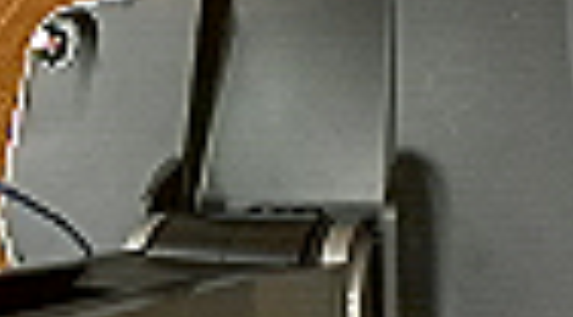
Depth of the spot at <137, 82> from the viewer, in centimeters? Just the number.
53.8
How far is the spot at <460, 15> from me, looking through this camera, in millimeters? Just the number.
425
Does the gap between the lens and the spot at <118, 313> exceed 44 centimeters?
No
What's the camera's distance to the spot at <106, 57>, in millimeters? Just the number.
558
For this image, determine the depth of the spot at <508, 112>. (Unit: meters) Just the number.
0.402
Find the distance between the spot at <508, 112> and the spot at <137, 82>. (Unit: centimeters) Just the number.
33.9
